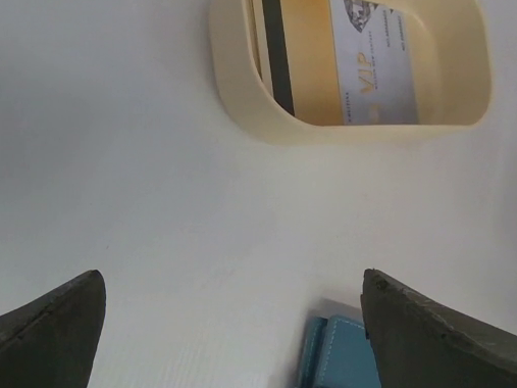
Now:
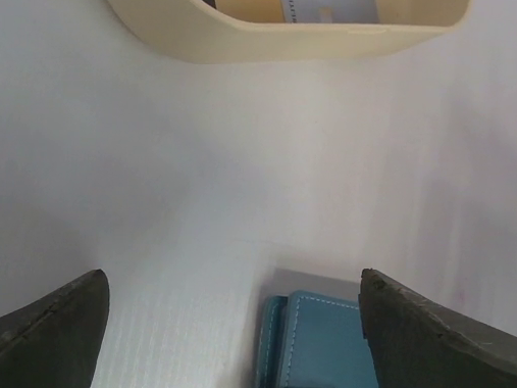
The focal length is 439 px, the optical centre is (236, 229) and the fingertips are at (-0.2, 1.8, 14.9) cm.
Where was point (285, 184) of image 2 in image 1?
[333, 234]
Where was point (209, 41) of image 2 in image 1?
[285, 134]
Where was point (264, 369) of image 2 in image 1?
[306, 371]
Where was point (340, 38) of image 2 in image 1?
[381, 133]
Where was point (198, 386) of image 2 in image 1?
[253, 379]
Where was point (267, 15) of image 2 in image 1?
[328, 114]
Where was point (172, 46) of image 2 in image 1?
[261, 135]
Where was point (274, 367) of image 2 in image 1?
[313, 370]
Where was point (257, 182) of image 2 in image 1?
[312, 231]
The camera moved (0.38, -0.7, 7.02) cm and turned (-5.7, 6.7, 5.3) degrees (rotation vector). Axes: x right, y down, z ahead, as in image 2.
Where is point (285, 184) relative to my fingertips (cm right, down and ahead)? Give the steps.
Match in image 1: (333, 234)
Lens distortion: small
Corrected for the turn = (333, 234) rotated by (5.7, -6.7, -5.3) degrees = (279, 184)
Parallax in x = 279 − 285 = -6 px, too small to triangulate
Depth by eye ≈ 20.4 cm
Right of the camera = (x − centre x) × depth ÷ focal length = (285 − 236) × 20.4 ÷ 439 = 2.3 cm
Down from the camera = (y − centre y) × depth ÷ focal length = (184 − 229) × 20.4 ÷ 439 = -2.1 cm
From the fingertips = (right, down, depth) − fingertips = (2.3, -2.1, 20.4) − (-0.2, 1.8, 14.9) = (2.5, -3.9, 5.5) cm
Would closing now pinch that exact spot? no
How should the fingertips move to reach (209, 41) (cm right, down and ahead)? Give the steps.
Match in image 1: (285, 134)
Lens distortion: small
Corrected for the turn = (285, 134) rotated by (5.7, -6.7, -5.3) degrees = (223, 86)
Parallax in y = 86 − 41 = 45 px
Pixels from centre = 86 − 229 = -143 px
Depth = (focal length × move down − pixels from centre × move ahead) ÷ parallax = (439 × (-0.7) − (-143) × 7.02) ÷ 45 = (-307.3 − (-1003.86)) ÷ 45 = 696.56 ÷ 45 = 15.5 cm
Right of the camera = (x − centre x) × depth ÷ focal length = (209 − 236) × 15.5 ÷ 439 = -1.0 cm
Down from the camera = (y − centre y) × depth ÷ focal length = (41 − 229) × 15.5 ÷ 439 = -6.6 cm
From the fingertips = (right, down, depth) − fingertips = (-1.0, -6.6, 15.5) − (-0.2, 1.8, 14.9) = (-0.8, -8.4, 0.6) cm
Would closing now pinch that exact spot? no
